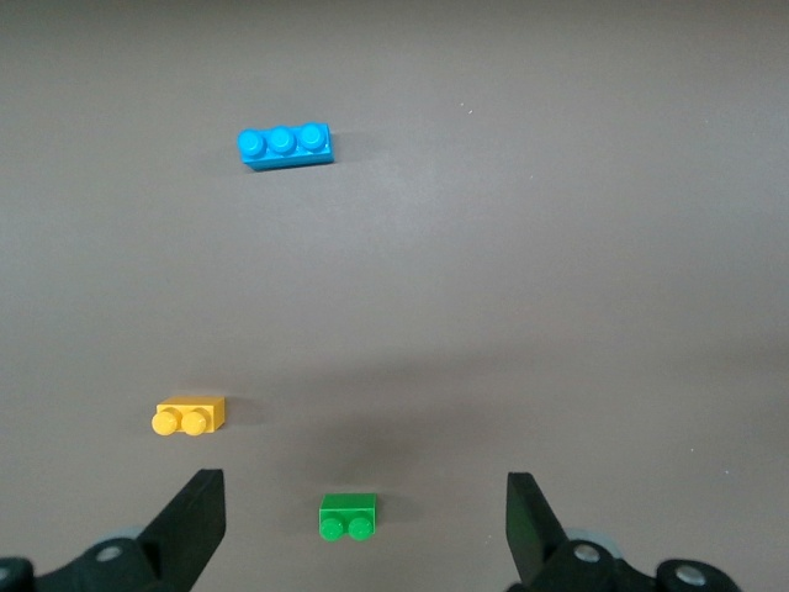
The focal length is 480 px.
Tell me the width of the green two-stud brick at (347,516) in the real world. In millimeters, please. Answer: About 64 mm.
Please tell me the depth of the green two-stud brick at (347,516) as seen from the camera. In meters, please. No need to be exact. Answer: About 0.53 m.
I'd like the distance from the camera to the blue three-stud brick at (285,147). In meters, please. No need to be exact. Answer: About 0.49 m.
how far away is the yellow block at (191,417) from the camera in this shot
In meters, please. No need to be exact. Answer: About 0.51 m.
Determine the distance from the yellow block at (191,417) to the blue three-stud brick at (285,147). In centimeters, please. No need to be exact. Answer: About 30 cm.
